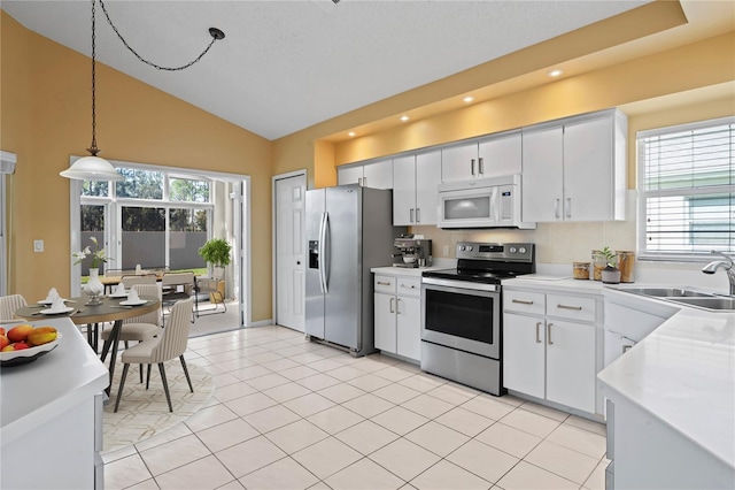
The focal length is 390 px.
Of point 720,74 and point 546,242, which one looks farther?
point 546,242

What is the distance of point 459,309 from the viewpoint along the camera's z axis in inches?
139

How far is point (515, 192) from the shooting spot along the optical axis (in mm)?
3404

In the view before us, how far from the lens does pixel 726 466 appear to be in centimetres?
65

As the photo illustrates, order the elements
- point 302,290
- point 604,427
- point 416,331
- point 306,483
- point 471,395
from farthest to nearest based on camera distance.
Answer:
point 302,290 > point 416,331 > point 471,395 > point 604,427 > point 306,483

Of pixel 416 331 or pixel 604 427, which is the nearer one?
pixel 604 427

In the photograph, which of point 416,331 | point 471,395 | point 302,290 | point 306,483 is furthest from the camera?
point 302,290

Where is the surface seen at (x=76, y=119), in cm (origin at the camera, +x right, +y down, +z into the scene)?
(-320, -138, 428)

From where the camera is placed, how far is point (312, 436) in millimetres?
2629

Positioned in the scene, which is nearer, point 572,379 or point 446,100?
point 572,379

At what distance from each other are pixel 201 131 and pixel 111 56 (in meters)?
1.25

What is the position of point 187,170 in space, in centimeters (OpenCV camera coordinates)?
(-236, -97, 511)

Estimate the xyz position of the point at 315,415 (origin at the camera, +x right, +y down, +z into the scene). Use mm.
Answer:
(-394, 1287, 2939)

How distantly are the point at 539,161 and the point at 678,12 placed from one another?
1.25 metres

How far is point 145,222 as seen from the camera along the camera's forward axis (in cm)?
785

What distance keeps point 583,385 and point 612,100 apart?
6.90 ft

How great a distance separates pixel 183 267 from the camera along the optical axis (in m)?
8.62

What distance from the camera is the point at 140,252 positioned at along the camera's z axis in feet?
25.7

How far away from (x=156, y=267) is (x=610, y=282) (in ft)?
26.7

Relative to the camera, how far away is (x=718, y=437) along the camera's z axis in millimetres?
709

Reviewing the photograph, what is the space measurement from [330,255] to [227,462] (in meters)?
2.68

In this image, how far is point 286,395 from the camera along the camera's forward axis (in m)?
3.33

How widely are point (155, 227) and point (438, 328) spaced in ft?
22.1
